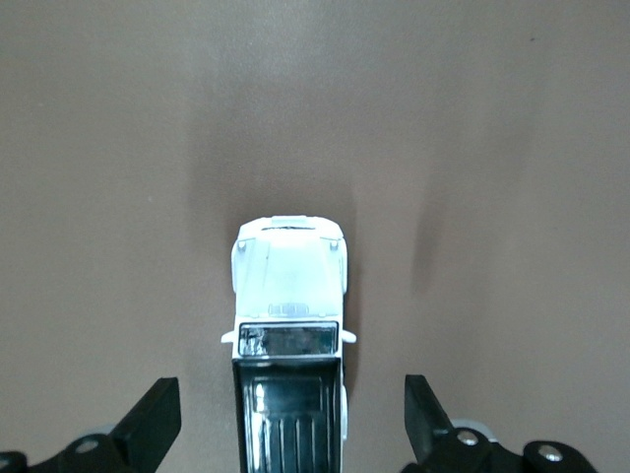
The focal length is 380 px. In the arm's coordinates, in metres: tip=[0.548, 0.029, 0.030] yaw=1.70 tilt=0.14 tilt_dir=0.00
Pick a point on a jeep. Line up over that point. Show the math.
Jeep: at (287, 336)
Going straight down, the gripper lands at: (294, 385)
Error right in the picture ≈ -0.002 m
Error up in the picture ≈ 0.025 m
Picture right, in the arm's axes = (cos(yaw), sin(yaw)) = (cos(1.70), sin(1.70)) = (-0.129, 0.992)
Picture up, in the arm's axes = (-sin(yaw), cos(yaw)) = (-0.992, -0.129)
Move = error right × picture right + error up × picture up = -0.002 × (-0.129, 0.992) + 0.025 × (-0.992, -0.129) = (-0.025, -0.005) m
Target = tip + move = (0.548, 0.029) + (-0.025, -0.005) = (0.523, 0.024) m
Length of the move = √((-0.025)² + (-0.005)²) = 0.025 m
Lined up before the move (within 0.02 m)? 0.025 ≥ 0.02, so no
